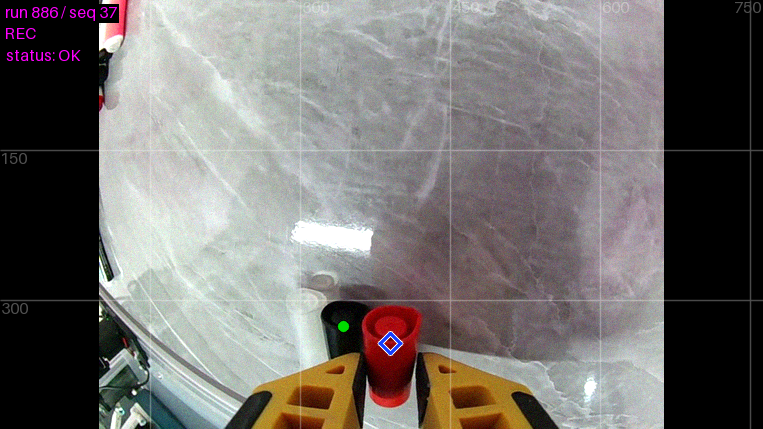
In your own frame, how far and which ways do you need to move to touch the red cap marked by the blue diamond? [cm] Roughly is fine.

0 cm to the left; 2 cm up; 0 cm back

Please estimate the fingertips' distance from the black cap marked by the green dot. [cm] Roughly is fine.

2 cm

